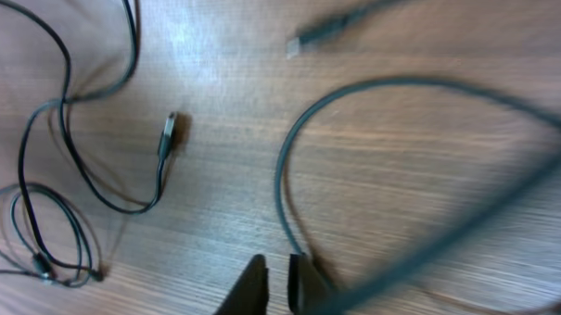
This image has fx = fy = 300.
Quick one: depth of the spot at 464,72? Roughly is fine. In this image, the depth of the spot at 464,72 is roughly 0.14 meters.
Estimate how far from the lens the spot at 131,231 is. Roughly is fine. The photo places the spot at 131,231 at a depth of 0.26 meters.
Depth estimate for the spot at 187,94, please. Roughly is fine. The spot at 187,94 is at a depth of 0.20 meters.
Which sits in front relative to the camera, the spot at 255,56 or the spot at 84,301? Between the spot at 84,301 and the spot at 255,56, the nearer to the camera turns out to be the spot at 255,56.
Please tell me the depth of the spot at 457,291 as seen from the camera. Roughly is fine. The range from the camera to the spot at 457,291 is 0.18 meters.
